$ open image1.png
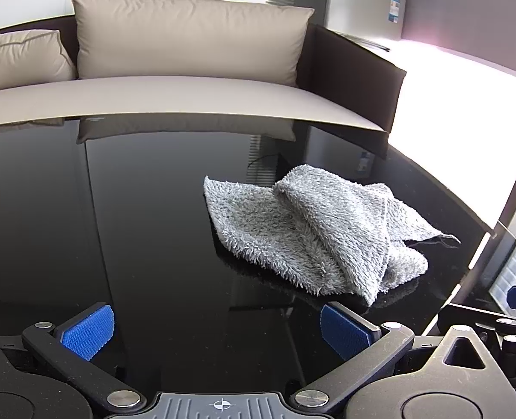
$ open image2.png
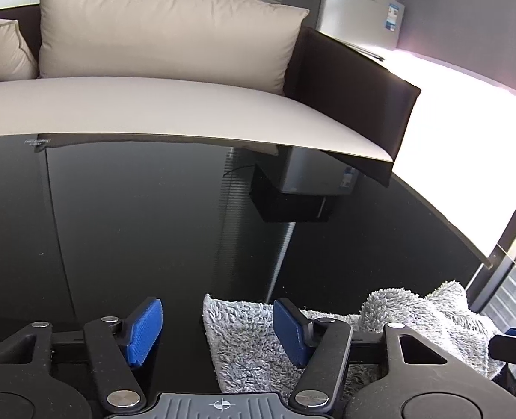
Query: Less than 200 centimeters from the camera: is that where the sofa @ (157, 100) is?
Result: yes
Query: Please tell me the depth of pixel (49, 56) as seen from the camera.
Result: 84.9 centimeters
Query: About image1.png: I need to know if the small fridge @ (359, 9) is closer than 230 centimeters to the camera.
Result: yes
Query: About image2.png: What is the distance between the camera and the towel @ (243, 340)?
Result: 15.9 centimeters
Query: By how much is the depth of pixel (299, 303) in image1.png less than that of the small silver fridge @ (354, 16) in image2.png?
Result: 104.3 centimeters
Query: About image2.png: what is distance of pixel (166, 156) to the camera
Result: 35.0 centimeters
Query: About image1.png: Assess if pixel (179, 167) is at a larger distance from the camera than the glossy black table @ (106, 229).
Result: yes
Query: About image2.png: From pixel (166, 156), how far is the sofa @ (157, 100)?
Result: 42.2 centimeters
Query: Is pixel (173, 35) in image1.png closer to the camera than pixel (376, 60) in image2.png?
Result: yes
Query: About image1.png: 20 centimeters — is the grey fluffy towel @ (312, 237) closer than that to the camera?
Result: no
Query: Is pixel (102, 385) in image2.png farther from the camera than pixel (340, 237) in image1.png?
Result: no
